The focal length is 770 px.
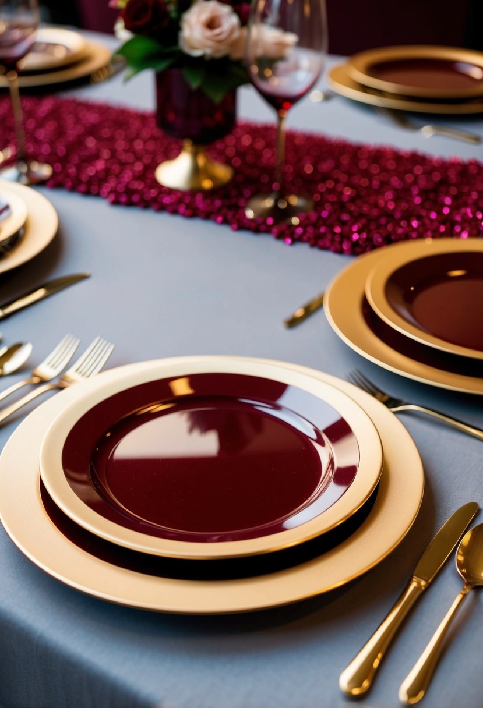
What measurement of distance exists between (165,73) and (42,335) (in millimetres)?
478

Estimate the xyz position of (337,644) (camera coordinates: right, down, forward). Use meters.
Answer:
(0.06, 0.17, 0.46)

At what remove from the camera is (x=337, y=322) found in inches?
30.0

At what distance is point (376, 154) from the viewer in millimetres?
1213

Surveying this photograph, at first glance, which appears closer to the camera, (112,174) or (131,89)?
(112,174)

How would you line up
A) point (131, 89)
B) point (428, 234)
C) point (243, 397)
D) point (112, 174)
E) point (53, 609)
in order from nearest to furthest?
point (53, 609) < point (243, 397) < point (428, 234) < point (112, 174) < point (131, 89)

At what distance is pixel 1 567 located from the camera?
1.69 ft

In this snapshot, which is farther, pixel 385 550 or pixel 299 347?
pixel 299 347

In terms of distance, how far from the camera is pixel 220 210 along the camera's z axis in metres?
1.06

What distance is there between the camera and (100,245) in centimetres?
99

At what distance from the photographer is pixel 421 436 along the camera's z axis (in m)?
0.66

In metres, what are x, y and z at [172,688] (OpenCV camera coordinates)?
(-0.04, 0.19, 0.43)

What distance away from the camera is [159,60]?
1055mm

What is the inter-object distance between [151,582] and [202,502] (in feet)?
0.29

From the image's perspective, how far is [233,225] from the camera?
103cm

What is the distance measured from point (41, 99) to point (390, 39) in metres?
1.54

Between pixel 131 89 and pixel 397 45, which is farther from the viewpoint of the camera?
pixel 397 45

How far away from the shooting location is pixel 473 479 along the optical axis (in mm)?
608

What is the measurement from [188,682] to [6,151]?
1.03 meters

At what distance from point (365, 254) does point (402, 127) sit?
1.72ft

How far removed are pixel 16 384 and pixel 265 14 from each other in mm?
562

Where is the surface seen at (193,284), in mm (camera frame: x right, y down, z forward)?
(-56, -82, 904)

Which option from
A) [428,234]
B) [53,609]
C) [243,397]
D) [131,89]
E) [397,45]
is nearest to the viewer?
[53,609]
